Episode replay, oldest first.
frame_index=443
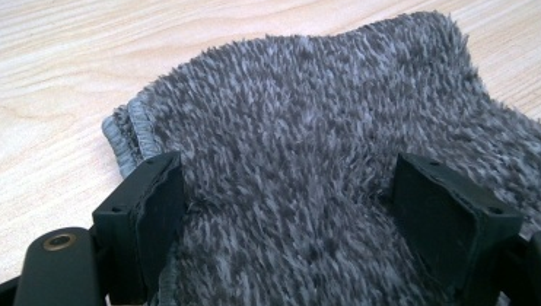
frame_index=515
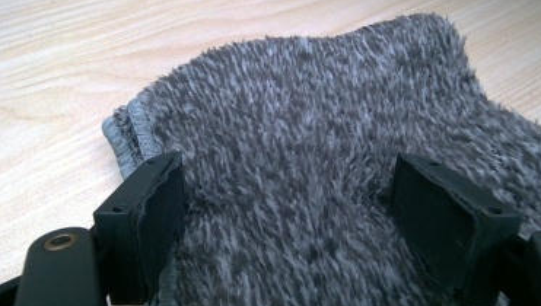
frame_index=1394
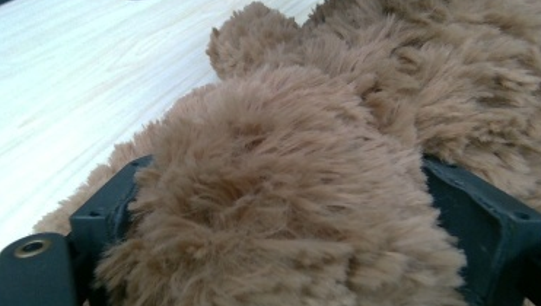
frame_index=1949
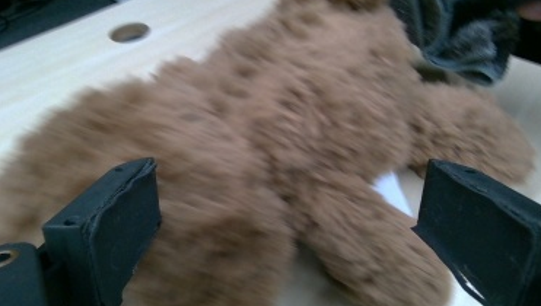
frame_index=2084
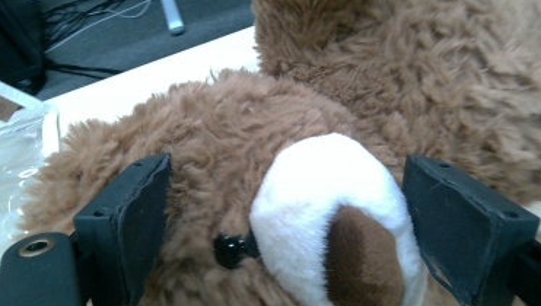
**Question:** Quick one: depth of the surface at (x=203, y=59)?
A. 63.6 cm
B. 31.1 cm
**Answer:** B

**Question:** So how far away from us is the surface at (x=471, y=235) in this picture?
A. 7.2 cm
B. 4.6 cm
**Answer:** A

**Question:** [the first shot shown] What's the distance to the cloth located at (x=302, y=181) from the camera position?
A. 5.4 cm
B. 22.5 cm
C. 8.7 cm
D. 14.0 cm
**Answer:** C

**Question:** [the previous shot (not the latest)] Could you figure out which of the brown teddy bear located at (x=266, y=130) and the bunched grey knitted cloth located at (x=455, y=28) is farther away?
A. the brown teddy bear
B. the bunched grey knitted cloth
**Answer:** B

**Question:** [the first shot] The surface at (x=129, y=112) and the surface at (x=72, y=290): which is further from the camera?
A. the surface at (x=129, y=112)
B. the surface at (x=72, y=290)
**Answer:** A

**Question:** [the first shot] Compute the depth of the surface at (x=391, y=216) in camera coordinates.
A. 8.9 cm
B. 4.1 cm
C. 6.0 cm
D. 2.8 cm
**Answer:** A

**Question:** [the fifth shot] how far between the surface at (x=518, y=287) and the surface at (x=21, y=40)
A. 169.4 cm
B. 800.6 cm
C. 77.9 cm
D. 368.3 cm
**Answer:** A

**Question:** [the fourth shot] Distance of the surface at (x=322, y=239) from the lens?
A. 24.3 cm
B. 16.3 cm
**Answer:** B

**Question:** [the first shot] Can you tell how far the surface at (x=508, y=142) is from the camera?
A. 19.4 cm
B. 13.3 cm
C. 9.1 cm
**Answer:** C

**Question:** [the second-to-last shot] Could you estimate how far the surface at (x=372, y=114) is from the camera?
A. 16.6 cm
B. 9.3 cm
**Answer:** A

